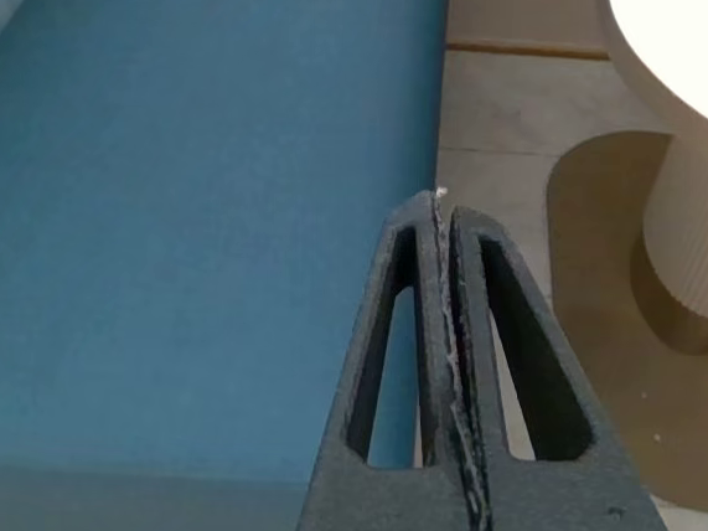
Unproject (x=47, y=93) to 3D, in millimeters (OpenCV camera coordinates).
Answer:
(-314, -178, 836)

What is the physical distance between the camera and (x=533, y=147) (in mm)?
1506

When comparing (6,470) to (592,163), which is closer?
(6,470)

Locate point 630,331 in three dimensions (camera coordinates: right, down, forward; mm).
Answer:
(417, 98, 1214)

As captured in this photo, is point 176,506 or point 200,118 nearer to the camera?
point 176,506

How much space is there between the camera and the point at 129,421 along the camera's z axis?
57.7 cm

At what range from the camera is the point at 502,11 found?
1674 millimetres

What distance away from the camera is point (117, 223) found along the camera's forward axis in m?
0.708

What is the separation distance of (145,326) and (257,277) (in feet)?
0.318

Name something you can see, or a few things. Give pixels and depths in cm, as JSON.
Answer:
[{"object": "blue bench seat", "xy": [164, 171], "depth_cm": 75.3}]

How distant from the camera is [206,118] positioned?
803 mm

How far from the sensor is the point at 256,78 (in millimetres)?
846

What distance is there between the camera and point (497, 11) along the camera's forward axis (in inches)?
65.94

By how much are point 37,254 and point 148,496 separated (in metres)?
0.234

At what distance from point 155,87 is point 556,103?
38.28 inches

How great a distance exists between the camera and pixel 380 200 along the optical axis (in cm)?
72.9

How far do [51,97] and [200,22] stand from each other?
19.3 cm

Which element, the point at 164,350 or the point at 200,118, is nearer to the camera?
the point at 164,350
